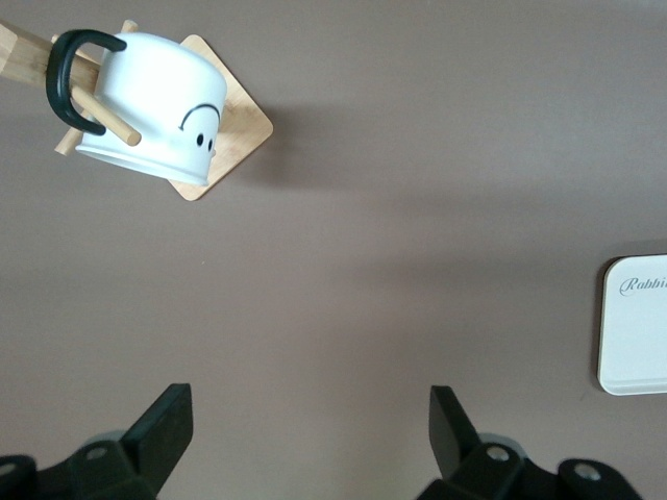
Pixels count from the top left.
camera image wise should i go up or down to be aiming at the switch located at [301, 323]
Switch not found.

cup visible?
Yes.

